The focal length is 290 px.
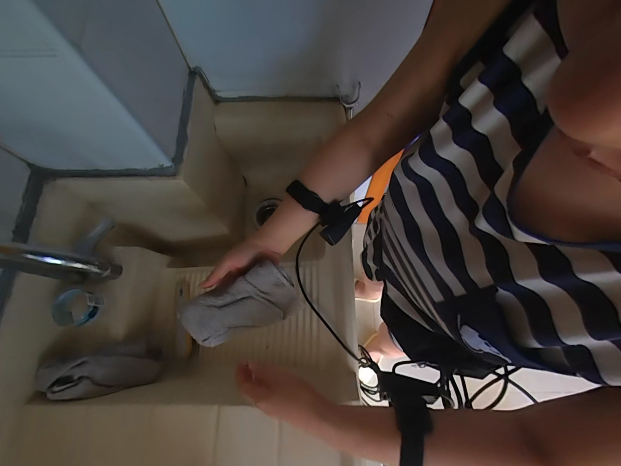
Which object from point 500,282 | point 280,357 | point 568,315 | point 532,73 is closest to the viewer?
point 532,73

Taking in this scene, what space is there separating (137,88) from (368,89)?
20.94 inches

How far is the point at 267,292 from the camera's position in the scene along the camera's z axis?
43.7cm

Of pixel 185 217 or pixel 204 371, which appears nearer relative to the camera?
pixel 204 371

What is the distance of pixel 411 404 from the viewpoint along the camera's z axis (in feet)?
1.137

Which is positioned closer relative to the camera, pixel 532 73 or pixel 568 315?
pixel 532 73

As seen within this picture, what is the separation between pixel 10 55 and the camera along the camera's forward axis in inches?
12.69

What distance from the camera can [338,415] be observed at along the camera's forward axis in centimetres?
32.0

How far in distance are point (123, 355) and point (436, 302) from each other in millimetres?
545

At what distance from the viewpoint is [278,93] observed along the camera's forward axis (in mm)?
688

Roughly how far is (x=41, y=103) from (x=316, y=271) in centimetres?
48.9

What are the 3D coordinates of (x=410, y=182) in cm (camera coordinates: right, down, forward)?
(11.5, -5.8, 32.8)

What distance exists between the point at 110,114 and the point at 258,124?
0.350 m

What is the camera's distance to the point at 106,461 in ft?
1.469

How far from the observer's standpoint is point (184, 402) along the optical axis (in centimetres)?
47.2

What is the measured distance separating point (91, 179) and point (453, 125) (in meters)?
0.611

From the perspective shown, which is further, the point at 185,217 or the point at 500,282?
the point at 185,217

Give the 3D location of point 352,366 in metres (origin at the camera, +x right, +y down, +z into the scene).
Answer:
(0.077, 0.240, 0.516)

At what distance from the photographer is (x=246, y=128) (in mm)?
705

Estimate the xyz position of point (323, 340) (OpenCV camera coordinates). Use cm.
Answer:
(2.4, 20.1, 53.7)

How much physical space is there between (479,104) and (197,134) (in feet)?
1.991

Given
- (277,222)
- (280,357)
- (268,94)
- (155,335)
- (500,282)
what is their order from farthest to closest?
1. (268,94)
2. (155,335)
3. (280,357)
4. (277,222)
5. (500,282)

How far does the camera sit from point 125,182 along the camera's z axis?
541 mm
